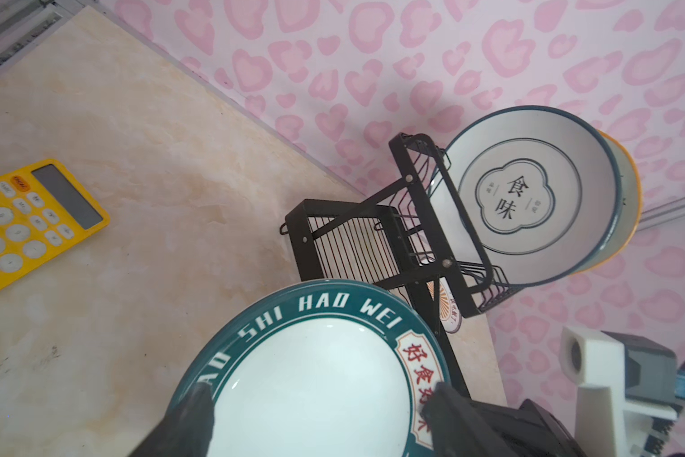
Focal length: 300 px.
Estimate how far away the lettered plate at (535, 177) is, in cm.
31.7
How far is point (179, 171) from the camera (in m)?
0.43
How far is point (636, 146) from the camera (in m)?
0.61
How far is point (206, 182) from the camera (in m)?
0.45
